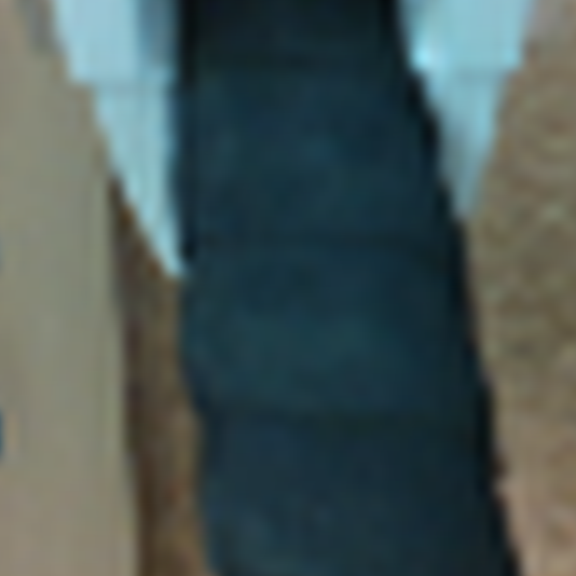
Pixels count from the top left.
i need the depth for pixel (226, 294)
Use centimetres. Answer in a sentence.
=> From the look of it, pixel (226, 294) is 14.4 centimeters from the camera.
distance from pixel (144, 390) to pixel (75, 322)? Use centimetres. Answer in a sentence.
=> The direct distance between pixel (144, 390) and pixel (75, 322) works out to 5.1 centimeters.
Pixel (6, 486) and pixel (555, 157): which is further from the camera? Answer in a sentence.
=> Of pixel (6, 486) and pixel (555, 157), the more remote from the camera is pixel (555, 157).
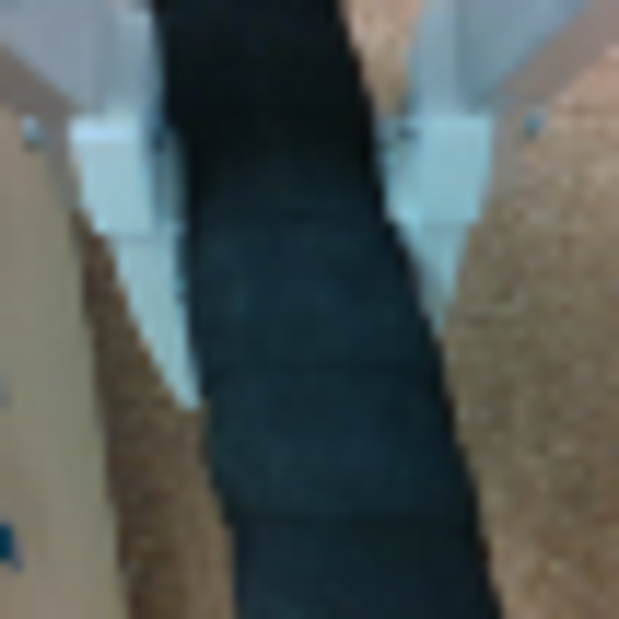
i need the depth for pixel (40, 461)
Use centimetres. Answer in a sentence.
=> From the look of it, pixel (40, 461) is 21.5 centimeters from the camera.
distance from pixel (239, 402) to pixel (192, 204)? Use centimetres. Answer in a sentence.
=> The direct distance between pixel (239, 402) and pixel (192, 204) works out to 2.7 centimeters.
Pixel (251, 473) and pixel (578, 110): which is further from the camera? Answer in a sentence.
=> Of pixel (251, 473) and pixel (578, 110), the more remote from the camera is pixel (578, 110).
